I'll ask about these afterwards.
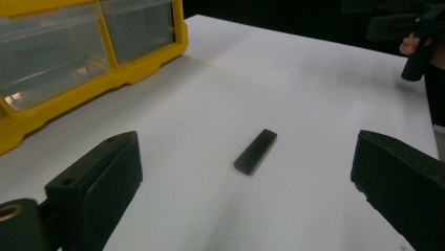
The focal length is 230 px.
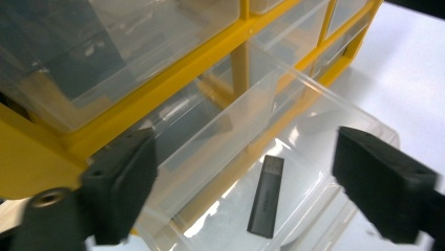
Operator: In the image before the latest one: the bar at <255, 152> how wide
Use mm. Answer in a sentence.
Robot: The bar at <255, 152> is roughly 16mm across.
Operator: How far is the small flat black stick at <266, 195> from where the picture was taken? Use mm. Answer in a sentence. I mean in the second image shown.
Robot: The camera sees the small flat black stick at <266, 195> at a depth of 163mm.
